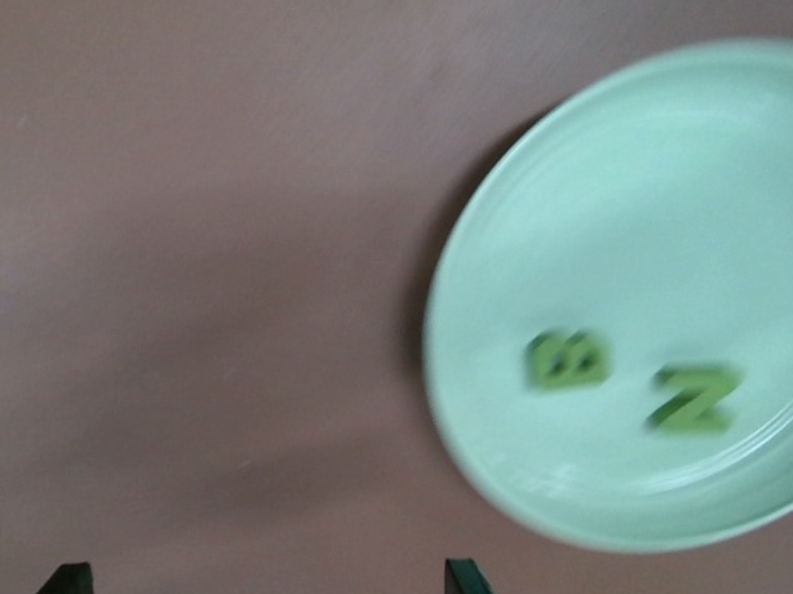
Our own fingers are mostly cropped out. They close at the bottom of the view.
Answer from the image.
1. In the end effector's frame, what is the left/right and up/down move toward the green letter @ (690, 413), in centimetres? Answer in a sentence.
The sideways and vertical offset from the gripper's axis to the green letter @ (690, 413) is 17.8 centimetres right and 2.3 centimetres up.
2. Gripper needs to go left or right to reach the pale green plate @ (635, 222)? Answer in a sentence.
From the hand's current position, the pale green plate @ (635, 222) is to the right.
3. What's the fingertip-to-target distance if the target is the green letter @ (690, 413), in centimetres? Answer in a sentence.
The green letter @ (690, 413) lies roughly 20.3 centimetres from the fingertips.
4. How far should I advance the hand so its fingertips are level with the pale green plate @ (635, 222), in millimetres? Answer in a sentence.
In the pointing direction, the distance still to close between the jaws and the pale green plate @ (635, 222) is 85 millimetres.
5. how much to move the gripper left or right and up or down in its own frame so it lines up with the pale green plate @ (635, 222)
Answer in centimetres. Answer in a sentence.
In the gripper's frame, pointing the fingers straight at the pale green plate @ (635, 222) calls for a shift of 14.3 centimetres right and 10.4 centimetres up.
